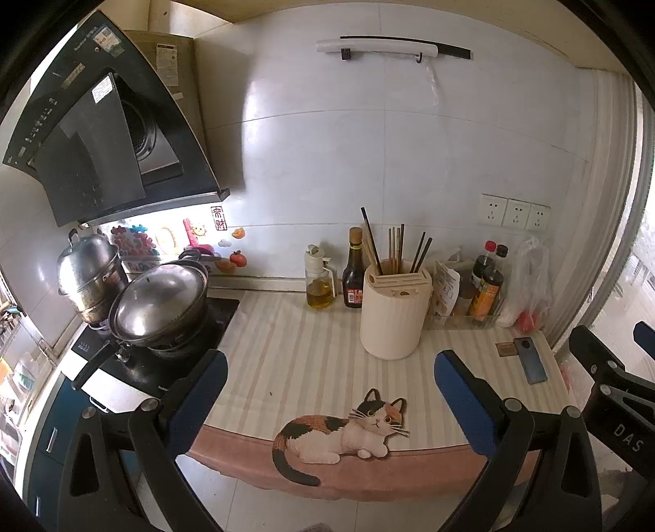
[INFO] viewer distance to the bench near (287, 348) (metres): 0.586
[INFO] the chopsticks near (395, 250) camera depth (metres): 0.523
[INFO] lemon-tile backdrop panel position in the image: Not found.
